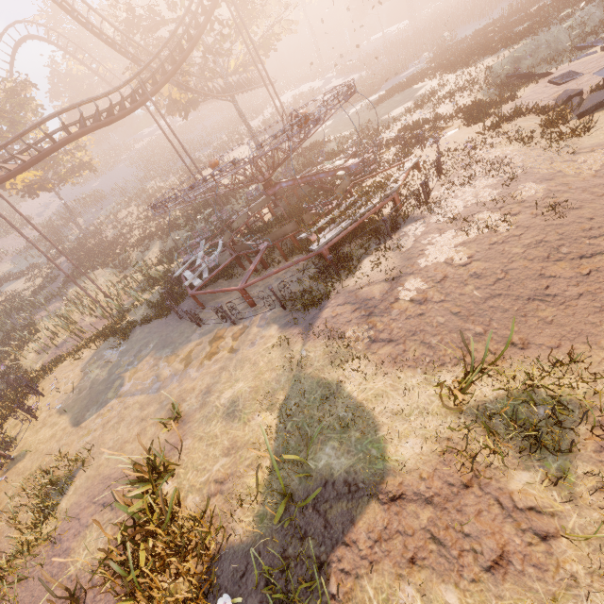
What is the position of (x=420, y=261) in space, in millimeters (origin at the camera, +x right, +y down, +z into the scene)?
(3012, -1020, 7680)

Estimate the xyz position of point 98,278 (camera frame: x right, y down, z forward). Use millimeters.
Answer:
(-17709, -2013, 26297)

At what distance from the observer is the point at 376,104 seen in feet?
86.9

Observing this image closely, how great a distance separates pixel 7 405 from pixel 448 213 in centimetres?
2031

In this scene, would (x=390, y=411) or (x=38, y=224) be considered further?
(x=38, y=224)

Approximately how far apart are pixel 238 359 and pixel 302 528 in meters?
4.86

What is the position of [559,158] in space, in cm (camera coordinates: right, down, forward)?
(738, -413, 866)

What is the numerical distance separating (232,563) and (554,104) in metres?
17.4

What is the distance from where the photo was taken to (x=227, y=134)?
154 feet

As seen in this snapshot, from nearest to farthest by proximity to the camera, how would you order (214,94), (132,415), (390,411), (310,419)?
(390,411) → (310,419) → (132,415) → (214,94)

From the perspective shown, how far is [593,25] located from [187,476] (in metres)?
28.1

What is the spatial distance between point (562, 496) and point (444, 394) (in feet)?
5.43

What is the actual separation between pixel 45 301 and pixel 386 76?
151 feet

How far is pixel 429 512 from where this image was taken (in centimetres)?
387

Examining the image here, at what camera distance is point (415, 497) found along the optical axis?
409 cm

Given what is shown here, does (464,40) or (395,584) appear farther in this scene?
(464,40)

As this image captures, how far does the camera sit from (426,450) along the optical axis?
14.9ft

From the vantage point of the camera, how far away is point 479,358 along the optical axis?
535 cm

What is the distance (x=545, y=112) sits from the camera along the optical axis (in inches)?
444

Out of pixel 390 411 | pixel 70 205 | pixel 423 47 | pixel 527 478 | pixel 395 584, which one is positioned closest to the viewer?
pixel 395 584

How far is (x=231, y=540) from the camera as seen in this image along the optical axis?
4.78 meters

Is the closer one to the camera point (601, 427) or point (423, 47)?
point (601, 427)

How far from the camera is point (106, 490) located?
7020mm
